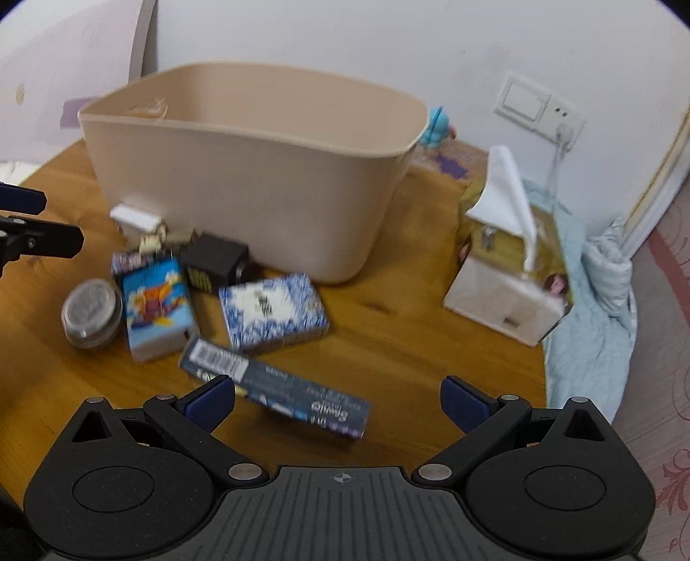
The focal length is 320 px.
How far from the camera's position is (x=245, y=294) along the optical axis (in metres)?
0.206

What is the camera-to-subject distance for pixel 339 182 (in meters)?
0.165

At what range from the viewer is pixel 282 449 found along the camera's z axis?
0.170 m

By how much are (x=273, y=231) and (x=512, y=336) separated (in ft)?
0.689

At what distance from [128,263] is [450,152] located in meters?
0.500

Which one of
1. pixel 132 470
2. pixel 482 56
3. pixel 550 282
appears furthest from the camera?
pixel 482 56

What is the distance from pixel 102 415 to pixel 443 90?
0.644m

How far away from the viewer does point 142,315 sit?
18.2 centimetres

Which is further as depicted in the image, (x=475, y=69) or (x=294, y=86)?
(x=475, y=69)

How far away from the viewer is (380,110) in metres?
0.293

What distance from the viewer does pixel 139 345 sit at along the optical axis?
0.171m

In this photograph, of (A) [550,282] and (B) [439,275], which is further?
(B) [439,275]

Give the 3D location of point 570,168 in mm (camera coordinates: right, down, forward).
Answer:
(461, -275, 490)

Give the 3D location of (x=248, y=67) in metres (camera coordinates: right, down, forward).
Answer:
(-0.110, -0.275, 0.288)

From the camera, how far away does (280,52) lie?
0.495 m

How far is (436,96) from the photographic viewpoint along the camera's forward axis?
1.615 ft

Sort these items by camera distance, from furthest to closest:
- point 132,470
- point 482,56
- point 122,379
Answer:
point 482,56
point 122,379
point 132,470

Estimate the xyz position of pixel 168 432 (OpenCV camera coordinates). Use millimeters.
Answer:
(-44, 32, 68)

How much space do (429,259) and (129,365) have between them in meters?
0.267

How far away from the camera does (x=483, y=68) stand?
421 mm

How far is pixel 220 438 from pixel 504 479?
0.529 ft

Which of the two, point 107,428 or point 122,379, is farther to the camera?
point 122,379

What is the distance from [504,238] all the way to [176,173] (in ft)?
0.798
